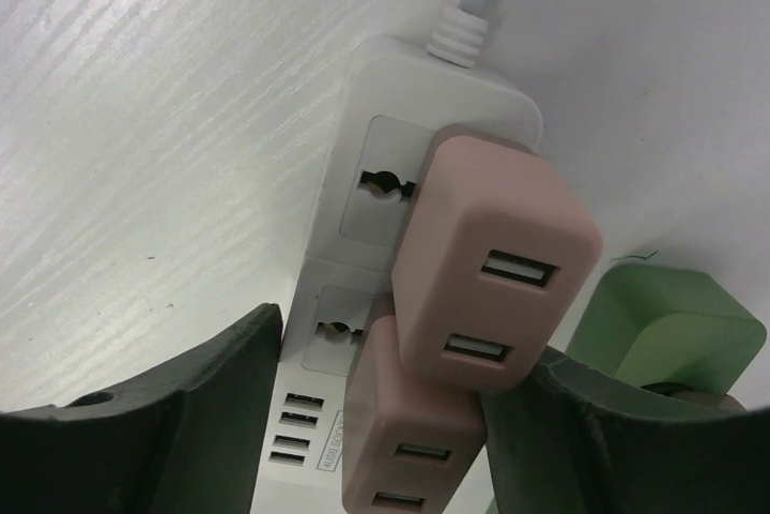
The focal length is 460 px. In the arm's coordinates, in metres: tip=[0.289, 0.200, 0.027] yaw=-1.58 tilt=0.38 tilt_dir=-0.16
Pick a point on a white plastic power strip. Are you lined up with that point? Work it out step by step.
White plastic power strip: at (411, 95)
Spot straight below the gripper: (371, 310)
Gap right in the image ≈ 0.009 m
Gap up in the image ≈ 0.068 m
Image right, in the arm's axes = (cos(yaw), sin(yaw)) = (cos(-1.58), sin(-1.58)) = (-0.009, -1.000)
Image up, in the arm's axes = (-sin(yaw), cos(yaw)) = (1.000, -0.009)
Move = gap right * image right + gap up * image up = 0.009 * (-0.009, -1.000) + 0.068 * (1.000, -0.009) = (0.068, -0.010) m
New position = tip + move = (0.289, 0.200) + (0.068, -0.010) = (0.357, 0.190) m
Distance to move = sqrt(0.068^2 + (-0.010)^2) = 0.069 m
Lined up (within 0.02 m)? 0.069 >= 0.02, so no
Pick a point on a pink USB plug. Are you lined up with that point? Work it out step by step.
Pink USB plug: at (499, 251)
Spot straight below the gripper: (371, 310)
Gap right in the image ≈ 0.021 m
Gap up in the image ≈ 0.049 m
Image right, in the arm's axes = (cos(yaw), sin(yaw)) = (cos(-1.58), sin(-1.58)) = (-0.009, -1.000)
Image up, in the arm's axes = (-sin(yaw), cos(yaw)) = (1.000, -0.009)
Move = gap right * image right + gap up * image up = 0.021 * (-0.009, -1.000) + 0.049 * (1.000, -0.009) = (0.049, -0.021) m
New position = tip + move = (0.289, 0.200) + (0.049, -0.021) = (0.338, 0.179) m
Distance to move = sqrt(0.049^2 + (-0.021)^2) = 0.053 m
Lined up (within 0.02 m)? 0.053 >= 0.02, so no
